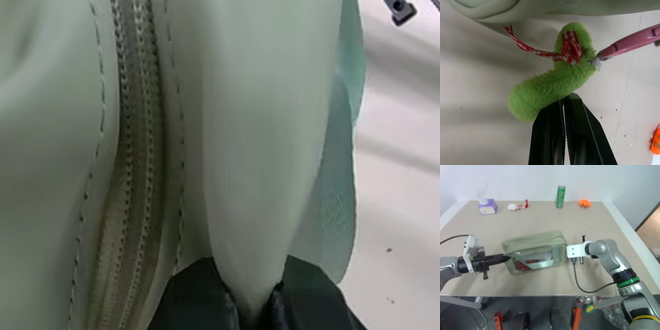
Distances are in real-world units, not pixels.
distance from the spot at x=428, y=106 to the spot at x=189, y=162 is roughly 12.8 in
The spot at x=181, y=291 has a depth from the camera of 2.9 in.
In camera coordinates, the spot at x=189, y=162 has a depth of 3.5 in.
From where the picture was taken, the spot at x=38, y=315 is about 3.7 in away.
The distance between the camera and the spot at x=284, y=13 comes out to 3.5 in.
The actual distance between the spot at x=435, y=86 and the spot at x=420, y=199 is close to 4.5 in.
From the spot at x=284, y=13 to the spot at x=181, y=291 it is 1.6 in.
